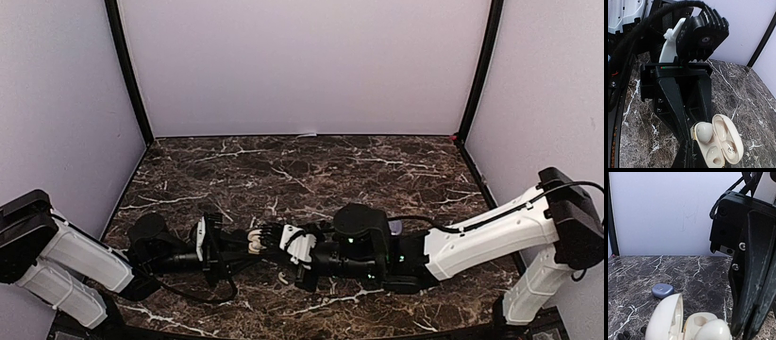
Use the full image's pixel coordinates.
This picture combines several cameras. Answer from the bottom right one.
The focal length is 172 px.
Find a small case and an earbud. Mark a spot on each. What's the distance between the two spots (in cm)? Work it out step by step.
Small case: at (662, 290), depth ~ 43.8 cm
Earbud: at (708, 338), depth ~ 7.0 cm
Difference across the image ~ 9.9 cm
Depth difference = 43.8 - 7.0 = 36.8 cm
Total distance = sqrt(difference across the image**2 + depth difference**2) = sqrt(9.9**2 + 36.8**2) = 38.1 cm
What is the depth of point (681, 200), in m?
0.709
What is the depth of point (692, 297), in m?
0.442
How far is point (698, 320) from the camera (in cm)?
10.6
